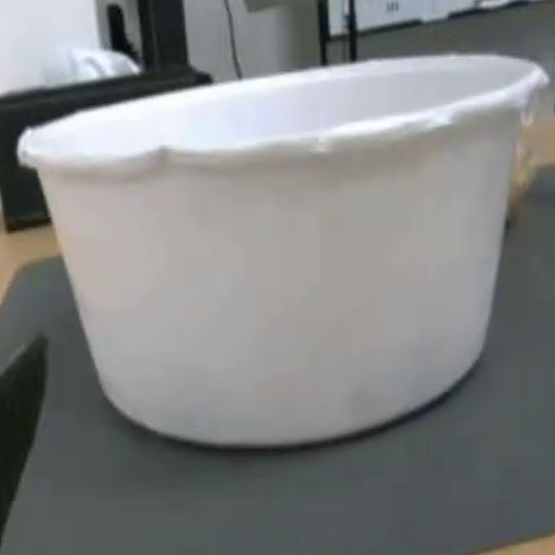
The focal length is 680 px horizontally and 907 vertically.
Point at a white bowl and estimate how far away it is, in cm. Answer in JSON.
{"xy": [281, 241], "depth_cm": 22.3}
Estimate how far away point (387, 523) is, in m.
0.227
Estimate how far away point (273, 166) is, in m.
0.211
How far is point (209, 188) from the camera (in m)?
0.217
